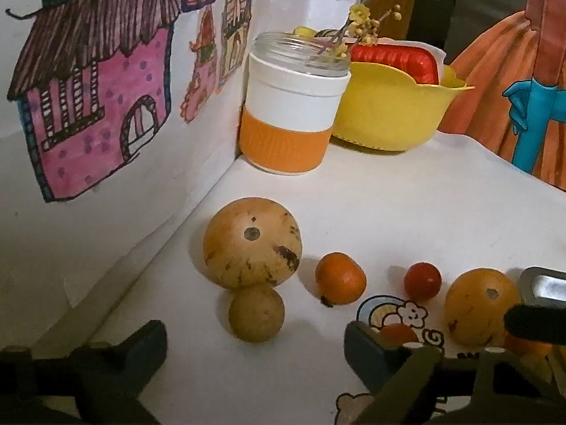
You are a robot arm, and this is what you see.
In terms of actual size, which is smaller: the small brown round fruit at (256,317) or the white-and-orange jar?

The small brown round fruit

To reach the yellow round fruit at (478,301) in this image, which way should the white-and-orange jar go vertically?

Down

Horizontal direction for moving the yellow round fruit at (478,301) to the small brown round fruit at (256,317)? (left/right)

Left

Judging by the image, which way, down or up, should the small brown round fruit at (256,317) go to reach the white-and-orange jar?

Up

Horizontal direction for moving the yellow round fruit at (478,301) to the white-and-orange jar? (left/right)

Left

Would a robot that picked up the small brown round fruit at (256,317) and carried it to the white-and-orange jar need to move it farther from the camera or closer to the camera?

Farther

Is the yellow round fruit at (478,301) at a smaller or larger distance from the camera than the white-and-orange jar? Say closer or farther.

Closer

